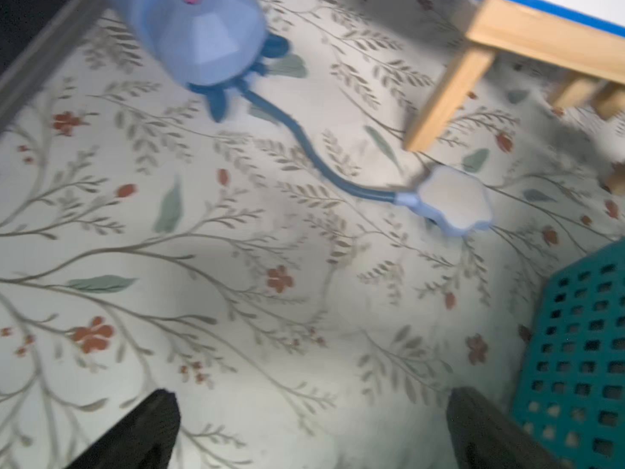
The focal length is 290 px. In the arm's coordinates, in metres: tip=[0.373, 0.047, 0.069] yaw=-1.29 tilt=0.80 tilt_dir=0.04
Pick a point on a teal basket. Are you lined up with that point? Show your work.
Teal basket: pixel (616, 402)
Going straight down, the gripper lands at: (285, 378)
Error right in the picture ≈ 0.128 m
Error up in the picture ≈ -0.007 m
Picture right, in the arm's axes = (cos(yaw), sin(yaw)) = (cos(-1.29), sin(-1.29)) = (0.277, -0.961)
Picture up, in the arm's axes = (-sin(yaw), cos(yaw)) = (0.961, 0.277)
Move = error right × picture right + error up × picture up = 0.128 × (0.277, -0.961) + (-0.007) × (0.961, 0.277) = (0.029, -0.125) m
New position = tip + move = (0.373, 0.047) + (0.029, -0.125) = (0.402, -0.078) m
Length of the move = √(0.029² + (-0.125)²) = 0.128 m
Lined up (within 0.02 m)? 0.128 ≥ 0.02, so no
